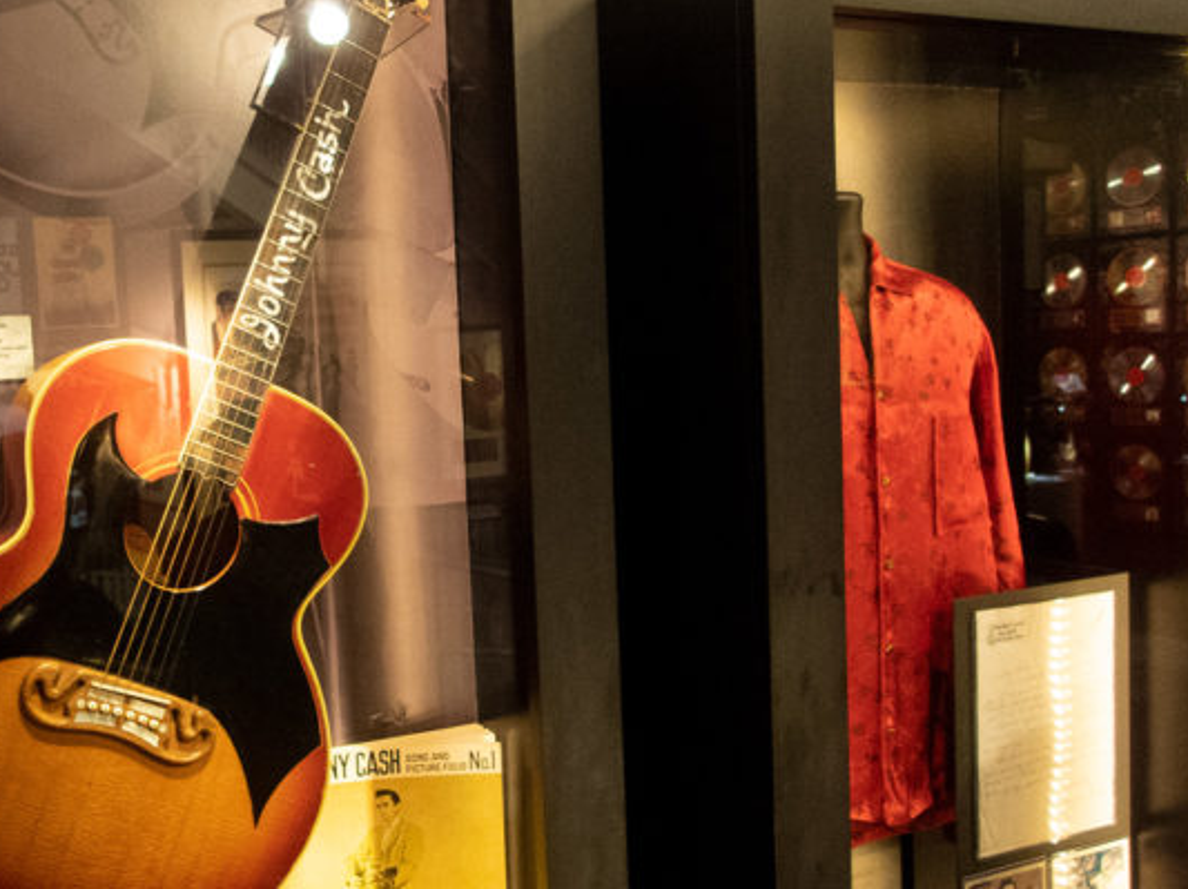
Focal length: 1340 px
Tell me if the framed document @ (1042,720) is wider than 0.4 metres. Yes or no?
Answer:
no
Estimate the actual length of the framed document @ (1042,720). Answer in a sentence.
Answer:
It's about 0.33 metres long.
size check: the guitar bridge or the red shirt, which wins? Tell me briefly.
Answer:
Probably the red shirt.
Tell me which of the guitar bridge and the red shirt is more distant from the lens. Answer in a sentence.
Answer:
My answer is the red shirt.
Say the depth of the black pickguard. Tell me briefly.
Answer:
Maybe 1.32 metres.
